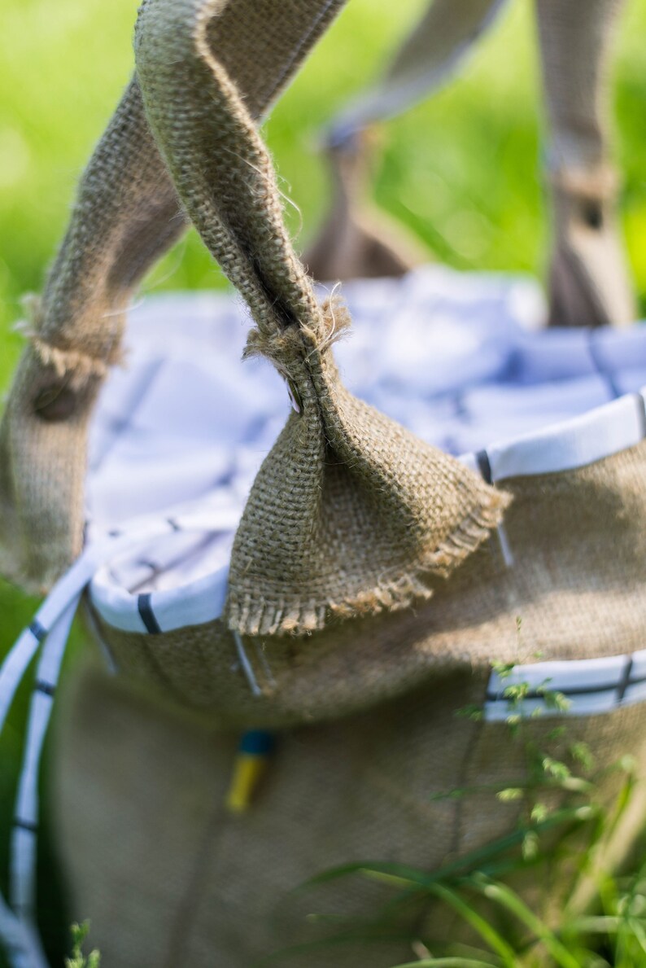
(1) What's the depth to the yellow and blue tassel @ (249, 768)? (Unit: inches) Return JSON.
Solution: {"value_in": 17.9}
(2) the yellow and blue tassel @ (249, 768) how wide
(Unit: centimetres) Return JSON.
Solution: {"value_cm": 1.0}
